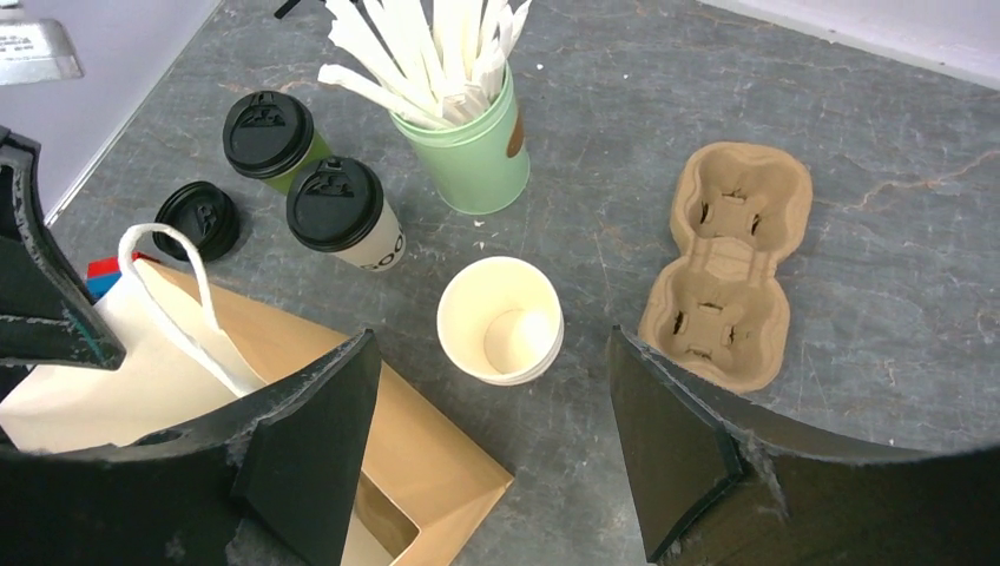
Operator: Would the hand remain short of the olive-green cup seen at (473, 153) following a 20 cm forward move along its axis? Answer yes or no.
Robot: Yes
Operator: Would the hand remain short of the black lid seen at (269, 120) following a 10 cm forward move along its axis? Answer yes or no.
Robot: Yes
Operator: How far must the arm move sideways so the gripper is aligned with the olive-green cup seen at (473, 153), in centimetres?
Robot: left: 1.9
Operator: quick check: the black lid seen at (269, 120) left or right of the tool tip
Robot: left
